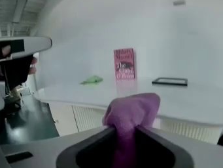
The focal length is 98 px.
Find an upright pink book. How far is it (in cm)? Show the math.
Location: (125, 64)
Opposite edges: (115, 65), (135, 63)
Size in the image = sqrt((135 - 115)^2 + (65 - 63)^2) = 20 px
Real size: about 16.3 cm
Distance = focal length * real size / size in the image = 98 * 16.3 / 20 = 79.9 cm
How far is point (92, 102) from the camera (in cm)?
35.9
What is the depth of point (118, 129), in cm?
10.0
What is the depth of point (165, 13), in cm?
61.2
